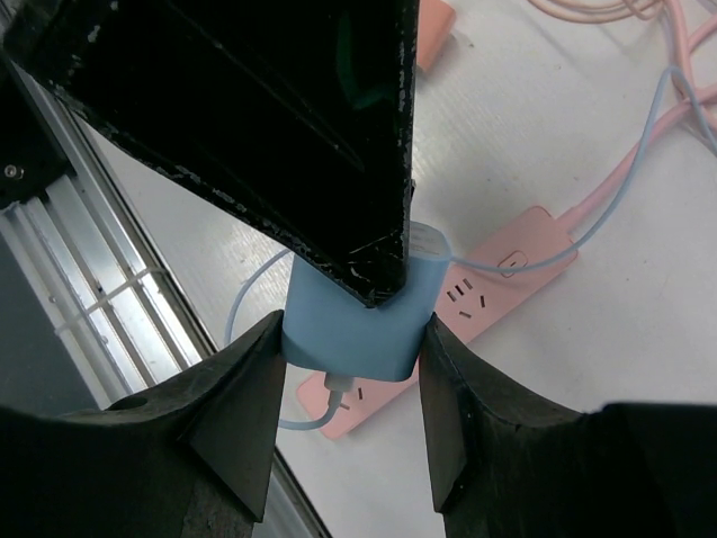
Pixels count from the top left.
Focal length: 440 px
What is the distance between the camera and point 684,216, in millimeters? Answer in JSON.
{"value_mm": 293}
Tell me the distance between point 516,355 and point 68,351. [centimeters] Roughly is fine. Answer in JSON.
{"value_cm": 34}
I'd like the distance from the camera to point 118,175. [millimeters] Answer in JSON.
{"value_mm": 352}
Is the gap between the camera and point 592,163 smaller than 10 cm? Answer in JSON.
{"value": false}
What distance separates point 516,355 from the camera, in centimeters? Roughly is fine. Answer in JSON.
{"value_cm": 30}
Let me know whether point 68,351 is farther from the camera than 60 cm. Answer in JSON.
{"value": false}
